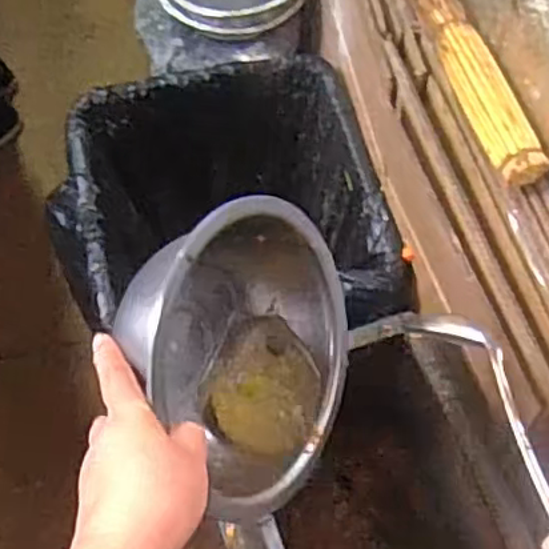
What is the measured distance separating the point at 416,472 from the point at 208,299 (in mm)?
680

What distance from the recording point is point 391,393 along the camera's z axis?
3.931 ft

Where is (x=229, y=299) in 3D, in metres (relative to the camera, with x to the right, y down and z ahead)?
(-0.037, 0.021, 0.632)

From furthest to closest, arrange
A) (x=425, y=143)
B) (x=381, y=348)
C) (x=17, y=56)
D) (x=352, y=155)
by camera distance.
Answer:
(x=17, y=56) > (x=381, y=348) > (x=352, y=155) > (x=425, y=143)

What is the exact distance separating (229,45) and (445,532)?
0.838 m

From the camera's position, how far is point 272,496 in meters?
0.567

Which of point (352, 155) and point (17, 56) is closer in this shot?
point (352, 155)

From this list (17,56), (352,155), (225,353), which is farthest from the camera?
(17,56)

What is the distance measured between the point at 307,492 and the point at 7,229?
0.918 metres

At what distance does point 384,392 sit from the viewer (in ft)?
3.946

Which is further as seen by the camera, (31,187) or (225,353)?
(31,187)

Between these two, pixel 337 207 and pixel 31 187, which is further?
pixel 31 187

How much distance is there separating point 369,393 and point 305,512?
0.209m

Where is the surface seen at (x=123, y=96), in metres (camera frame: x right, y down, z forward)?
(-0.216, -0.254, 1.097)

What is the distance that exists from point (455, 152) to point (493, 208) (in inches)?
3.28

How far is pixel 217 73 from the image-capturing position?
3.631ft

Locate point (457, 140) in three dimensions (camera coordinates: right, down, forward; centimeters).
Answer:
(19.2, -14.0, 79.9)

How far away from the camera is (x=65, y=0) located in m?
1.899

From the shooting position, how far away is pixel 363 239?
1.026 metres

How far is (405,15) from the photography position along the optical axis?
2.873 ft

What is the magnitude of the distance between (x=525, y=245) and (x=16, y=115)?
4.400 feet

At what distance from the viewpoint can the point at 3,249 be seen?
1649 millimetres

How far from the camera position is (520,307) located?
28.31 inches
